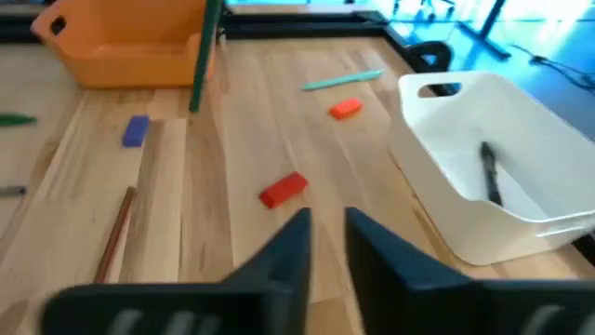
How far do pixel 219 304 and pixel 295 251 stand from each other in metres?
0.04

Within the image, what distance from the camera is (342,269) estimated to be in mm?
253

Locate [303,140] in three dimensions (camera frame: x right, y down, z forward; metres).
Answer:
(0.001, -0.032, 0.362)

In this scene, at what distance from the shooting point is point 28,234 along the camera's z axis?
0.822ft

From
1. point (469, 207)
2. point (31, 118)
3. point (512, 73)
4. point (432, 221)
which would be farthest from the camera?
point (512, 73)

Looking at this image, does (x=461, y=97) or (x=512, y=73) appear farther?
(x=512, y=73)

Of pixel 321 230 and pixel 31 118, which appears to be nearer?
pixel 321 230

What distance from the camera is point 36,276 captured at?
22.7cm

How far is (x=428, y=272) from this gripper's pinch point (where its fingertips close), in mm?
50

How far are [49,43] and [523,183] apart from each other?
1.817 feet

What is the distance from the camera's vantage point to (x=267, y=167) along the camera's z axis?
0.33m

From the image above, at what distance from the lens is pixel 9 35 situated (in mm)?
457

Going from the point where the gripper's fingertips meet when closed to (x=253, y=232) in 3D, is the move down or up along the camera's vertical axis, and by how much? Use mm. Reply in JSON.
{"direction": "down", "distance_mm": 39}

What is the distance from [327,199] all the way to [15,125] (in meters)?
0.36

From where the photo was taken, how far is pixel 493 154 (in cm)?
35.6

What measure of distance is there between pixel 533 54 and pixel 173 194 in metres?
3.44

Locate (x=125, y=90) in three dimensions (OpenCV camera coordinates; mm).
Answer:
(-238, -104, 402)

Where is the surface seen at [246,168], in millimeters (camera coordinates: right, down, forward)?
(-60, 1, 323)

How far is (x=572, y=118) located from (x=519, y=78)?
1.732ft

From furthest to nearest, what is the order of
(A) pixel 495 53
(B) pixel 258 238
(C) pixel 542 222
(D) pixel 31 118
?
(A) pixel 495 53 > (D) pixel 31 118 > (B) pixel 258 238 > (C) pixel 542 222

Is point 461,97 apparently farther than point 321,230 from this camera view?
Yes

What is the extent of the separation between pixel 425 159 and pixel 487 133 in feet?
0.47

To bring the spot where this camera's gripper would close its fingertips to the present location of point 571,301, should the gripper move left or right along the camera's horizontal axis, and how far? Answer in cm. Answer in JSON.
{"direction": "right", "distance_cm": 2.1}

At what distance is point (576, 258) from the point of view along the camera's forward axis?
0.28 metres

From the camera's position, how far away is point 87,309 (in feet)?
0.12

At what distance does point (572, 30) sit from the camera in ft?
10.40

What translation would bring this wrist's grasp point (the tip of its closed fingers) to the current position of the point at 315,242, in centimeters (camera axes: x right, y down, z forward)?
(0.1, 4.8, 15.9)
